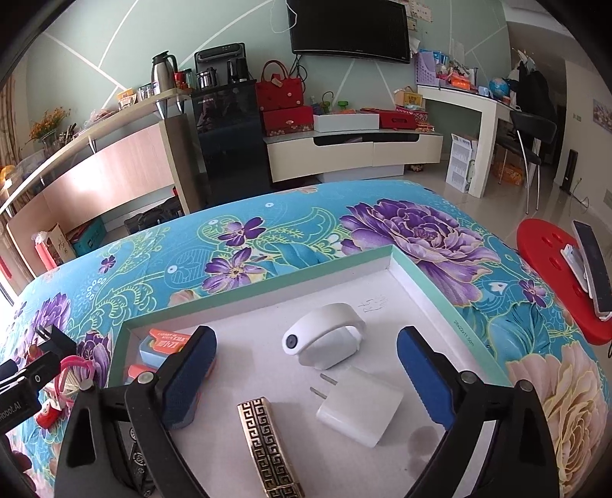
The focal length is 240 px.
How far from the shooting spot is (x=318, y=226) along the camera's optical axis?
0.31m

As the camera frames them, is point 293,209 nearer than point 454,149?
Yes

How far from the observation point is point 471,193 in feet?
4.31

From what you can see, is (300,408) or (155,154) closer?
(300,408)

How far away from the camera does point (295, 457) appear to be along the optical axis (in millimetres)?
115

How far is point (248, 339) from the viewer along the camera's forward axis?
192mm

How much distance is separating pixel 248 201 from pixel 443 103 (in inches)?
82.96

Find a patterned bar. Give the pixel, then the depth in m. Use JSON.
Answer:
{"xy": [268, 444], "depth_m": 0.112}

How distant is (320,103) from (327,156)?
46.8cm

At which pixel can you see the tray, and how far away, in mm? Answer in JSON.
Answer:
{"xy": [421, 276], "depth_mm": 194}

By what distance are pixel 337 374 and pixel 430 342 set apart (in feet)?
0.28

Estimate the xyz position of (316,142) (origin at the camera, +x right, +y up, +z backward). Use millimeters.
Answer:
(66, 679, -1196)

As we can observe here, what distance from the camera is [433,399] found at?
0.07m

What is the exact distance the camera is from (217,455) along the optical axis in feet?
0.38

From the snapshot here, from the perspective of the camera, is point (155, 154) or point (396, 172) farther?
point (396, 172)

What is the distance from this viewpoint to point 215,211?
37.1cm

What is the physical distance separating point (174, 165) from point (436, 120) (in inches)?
79.02

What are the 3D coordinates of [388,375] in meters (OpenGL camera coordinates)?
(0.063, -0.085, -0.155)

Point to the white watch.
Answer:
(325, 341)

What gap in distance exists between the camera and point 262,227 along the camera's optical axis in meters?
0.32
